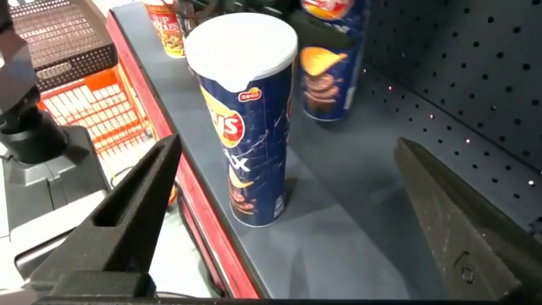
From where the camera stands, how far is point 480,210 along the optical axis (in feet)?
0.263

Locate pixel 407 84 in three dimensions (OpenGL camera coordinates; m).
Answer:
(0.181, 0.087, -0.362)

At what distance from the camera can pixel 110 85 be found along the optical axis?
0.777 metres

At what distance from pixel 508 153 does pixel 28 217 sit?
0.652 meters

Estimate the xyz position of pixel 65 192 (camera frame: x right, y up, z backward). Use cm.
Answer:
(-34.4, -7.1, -46.6)

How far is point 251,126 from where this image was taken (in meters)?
0.188

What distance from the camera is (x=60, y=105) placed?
736 mm

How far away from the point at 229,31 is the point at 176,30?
1.198 ft

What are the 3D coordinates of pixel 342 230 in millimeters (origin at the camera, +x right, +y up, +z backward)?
(83, -90, -315)

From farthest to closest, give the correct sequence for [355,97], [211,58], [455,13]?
1. [355,97]
2. [455,13]
3. [211,58]

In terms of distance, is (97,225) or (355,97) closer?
(97,225)

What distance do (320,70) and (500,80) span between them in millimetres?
171

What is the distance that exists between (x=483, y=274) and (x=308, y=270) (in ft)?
0.777

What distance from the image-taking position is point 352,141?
39.8cm

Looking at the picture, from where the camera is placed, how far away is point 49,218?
1.418ft

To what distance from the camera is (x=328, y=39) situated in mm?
264

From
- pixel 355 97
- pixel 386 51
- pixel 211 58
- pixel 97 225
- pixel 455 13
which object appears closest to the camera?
pixel 97 225

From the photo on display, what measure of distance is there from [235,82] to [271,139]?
0.059 meters

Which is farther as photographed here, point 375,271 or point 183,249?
point 183,249

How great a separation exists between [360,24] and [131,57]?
478mm

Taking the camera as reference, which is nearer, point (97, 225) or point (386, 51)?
point (97, 225)

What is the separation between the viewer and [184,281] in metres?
1.000

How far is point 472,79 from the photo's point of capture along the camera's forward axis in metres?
0.285
